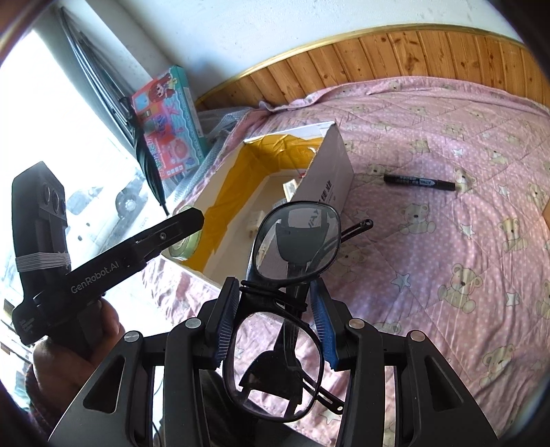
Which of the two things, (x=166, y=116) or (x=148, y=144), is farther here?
(x=148, y=144)

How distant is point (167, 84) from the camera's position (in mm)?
671

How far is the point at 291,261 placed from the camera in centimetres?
12.2

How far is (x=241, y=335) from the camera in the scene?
296 mm

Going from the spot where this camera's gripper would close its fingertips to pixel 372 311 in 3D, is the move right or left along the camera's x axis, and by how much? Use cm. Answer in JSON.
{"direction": "right", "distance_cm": 12.3}

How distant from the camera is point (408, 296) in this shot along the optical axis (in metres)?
0.21

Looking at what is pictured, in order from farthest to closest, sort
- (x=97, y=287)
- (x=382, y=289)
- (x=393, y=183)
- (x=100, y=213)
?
(x=100, y=213) > (x=393, y=183) > (x=382, y=289) > (x=97, y=287)

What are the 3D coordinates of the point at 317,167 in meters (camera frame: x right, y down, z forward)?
(0.060, -0.079, 0.267)

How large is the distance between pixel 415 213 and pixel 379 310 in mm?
158

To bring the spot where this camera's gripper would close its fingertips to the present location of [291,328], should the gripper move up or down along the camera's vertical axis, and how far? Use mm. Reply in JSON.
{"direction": "down", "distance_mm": 19}

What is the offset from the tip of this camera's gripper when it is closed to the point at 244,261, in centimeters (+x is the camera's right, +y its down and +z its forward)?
(-5.2, 2.6, 26.0)

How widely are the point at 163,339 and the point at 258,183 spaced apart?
451 mm

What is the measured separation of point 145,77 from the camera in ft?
2.30

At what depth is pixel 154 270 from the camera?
53.7cm

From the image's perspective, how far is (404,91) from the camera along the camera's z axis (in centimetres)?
44.3

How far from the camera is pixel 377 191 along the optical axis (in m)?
0.33

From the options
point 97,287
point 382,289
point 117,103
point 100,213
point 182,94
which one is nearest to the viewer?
point 97,287

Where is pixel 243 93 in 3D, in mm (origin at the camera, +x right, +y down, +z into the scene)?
(-123, -581, 780)

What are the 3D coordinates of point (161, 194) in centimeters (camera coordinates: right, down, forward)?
(-42.0, -12.8, 71.9)

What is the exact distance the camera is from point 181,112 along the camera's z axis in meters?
0.73

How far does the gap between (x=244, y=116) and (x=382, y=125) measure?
0.51m

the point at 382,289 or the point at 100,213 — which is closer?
the point at 382,289

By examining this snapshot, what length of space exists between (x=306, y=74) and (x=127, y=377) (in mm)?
815

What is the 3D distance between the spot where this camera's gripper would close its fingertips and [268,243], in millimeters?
27

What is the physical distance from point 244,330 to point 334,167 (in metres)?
0.29

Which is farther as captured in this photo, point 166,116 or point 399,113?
point 166,116

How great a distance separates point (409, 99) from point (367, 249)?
19.30 inches
